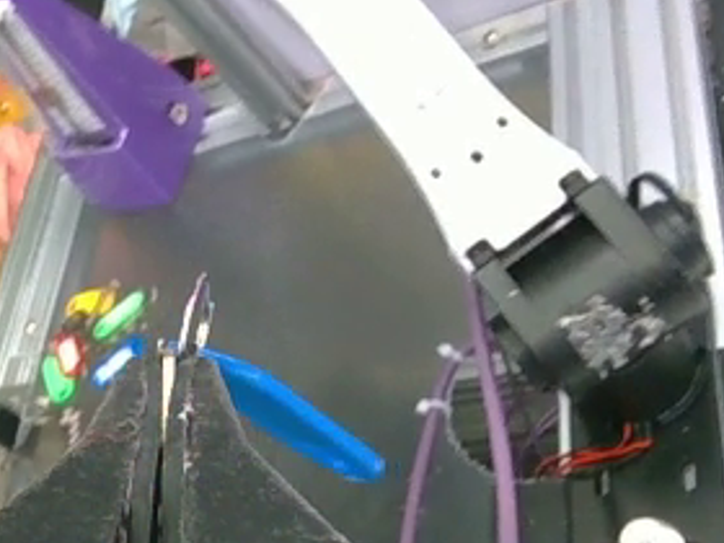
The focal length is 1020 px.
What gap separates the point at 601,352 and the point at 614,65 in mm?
290

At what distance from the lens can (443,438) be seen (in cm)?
57.7

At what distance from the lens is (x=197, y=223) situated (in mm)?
781

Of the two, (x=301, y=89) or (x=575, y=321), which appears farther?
(x=301, y=89)

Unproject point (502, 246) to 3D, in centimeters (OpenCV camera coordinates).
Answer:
(5.7, -1.0, 43.1)

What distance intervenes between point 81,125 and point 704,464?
1.665 ft

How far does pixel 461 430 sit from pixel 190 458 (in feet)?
1.57

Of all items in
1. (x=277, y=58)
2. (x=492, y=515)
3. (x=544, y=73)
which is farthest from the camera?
(x=277, y=58)

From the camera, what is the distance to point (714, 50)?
2.084 feet

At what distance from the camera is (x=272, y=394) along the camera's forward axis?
154mm

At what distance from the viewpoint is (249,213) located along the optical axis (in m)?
0.76

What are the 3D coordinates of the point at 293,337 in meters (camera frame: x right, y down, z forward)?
(-0.046, 0.043, 0.670)

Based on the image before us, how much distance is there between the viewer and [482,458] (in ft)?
1.83

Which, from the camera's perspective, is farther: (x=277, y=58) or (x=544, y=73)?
(x=277, y=58)

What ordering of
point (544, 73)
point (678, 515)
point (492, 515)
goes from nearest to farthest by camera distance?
point (678, 515), point (492, 515), point (544, 73)

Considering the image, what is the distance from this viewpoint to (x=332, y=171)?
2.411 feet

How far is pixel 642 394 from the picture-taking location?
1.626ft

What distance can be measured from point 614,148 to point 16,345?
48.4 cm

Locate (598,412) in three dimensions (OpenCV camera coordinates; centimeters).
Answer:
(11.4, 6.9, 52.1)

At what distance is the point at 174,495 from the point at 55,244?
31.44 inches

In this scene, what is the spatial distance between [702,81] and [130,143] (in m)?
0.41

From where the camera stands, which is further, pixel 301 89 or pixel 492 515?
pixel 301 89

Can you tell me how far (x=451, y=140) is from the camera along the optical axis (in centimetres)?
44.1
